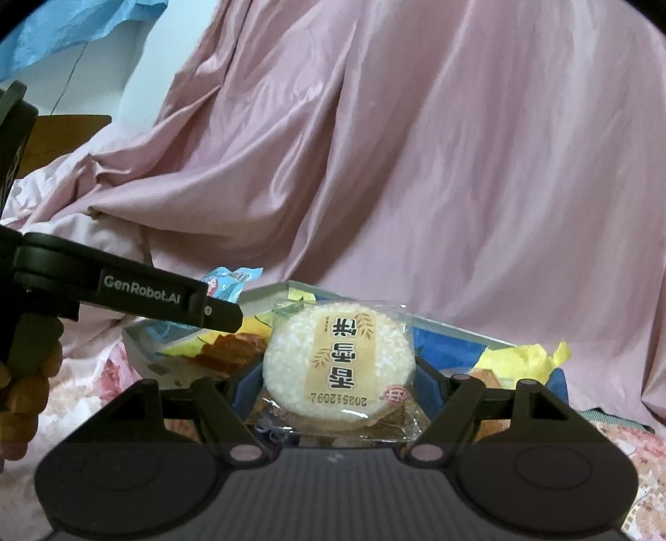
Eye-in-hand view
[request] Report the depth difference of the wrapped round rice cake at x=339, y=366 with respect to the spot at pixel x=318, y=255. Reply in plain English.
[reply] Around -12.8 in, I think.
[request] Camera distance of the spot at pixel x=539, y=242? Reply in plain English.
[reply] 12.7 in from the camera.
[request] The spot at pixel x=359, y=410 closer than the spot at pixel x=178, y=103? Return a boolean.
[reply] true
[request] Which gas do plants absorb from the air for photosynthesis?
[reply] Carbon dioxide
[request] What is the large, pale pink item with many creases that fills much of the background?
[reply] It is a draped piece of fabric.
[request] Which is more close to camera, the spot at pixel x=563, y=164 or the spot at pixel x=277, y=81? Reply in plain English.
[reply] Closer: the spot at pixel x=563, y=164
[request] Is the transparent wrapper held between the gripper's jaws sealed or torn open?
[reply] The transparent wrapper appears to be sealed.
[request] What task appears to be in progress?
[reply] Picking up a packaged snack
